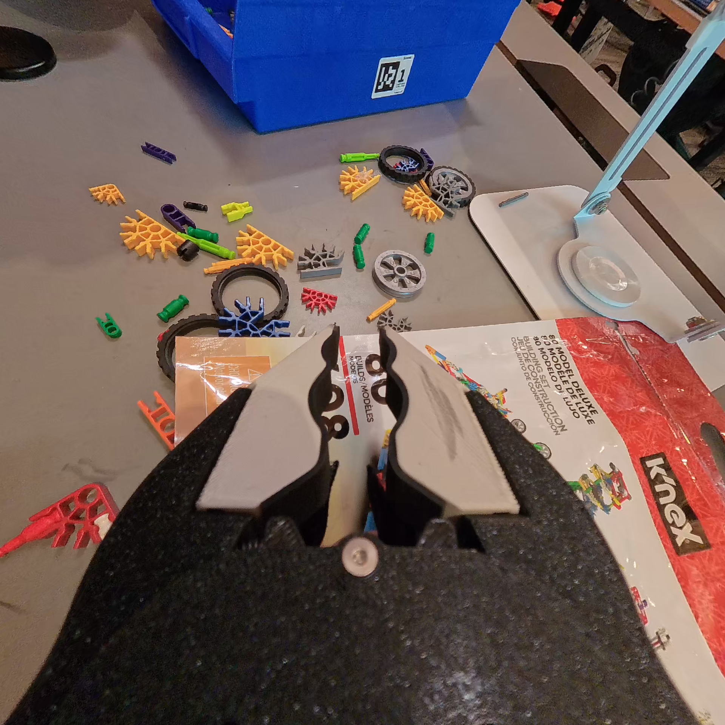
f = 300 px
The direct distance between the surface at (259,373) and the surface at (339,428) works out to five centimetres.
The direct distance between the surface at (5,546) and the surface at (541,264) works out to thirty-six centimetres.
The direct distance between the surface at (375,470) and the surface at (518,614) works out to eleven centimetres.
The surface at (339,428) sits sixteen centimetres from the camera.
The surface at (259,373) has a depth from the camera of sixteen centimetres.
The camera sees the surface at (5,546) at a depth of twelve centimetres.
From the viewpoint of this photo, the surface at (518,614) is five centimetres away.
